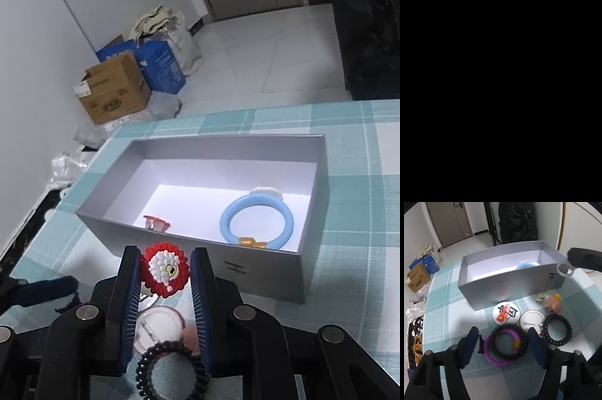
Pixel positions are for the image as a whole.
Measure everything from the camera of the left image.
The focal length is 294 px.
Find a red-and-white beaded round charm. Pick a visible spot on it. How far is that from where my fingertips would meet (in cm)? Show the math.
Where the fingertips would meet: pixel (168, 259), depth ≈ 12.9 cm
Red-and-white beaded round charm: pixel (165, 271), depth ≈ 10.9 cm
Ahead = object depth - fingertip depth = 10.9 - 12.9 = -2.0 cm
Right of the fingertips ≈ -0.1 cm
Down from the fingertips ≈ -0.1 cm
Total distance = √(ahead² + right² + down²) = √((-2.0)² + (-0.1)² + (-0.1)²) = 2.0 cm
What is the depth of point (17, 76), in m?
1.030
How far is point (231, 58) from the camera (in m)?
1.592
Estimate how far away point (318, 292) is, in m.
0.165
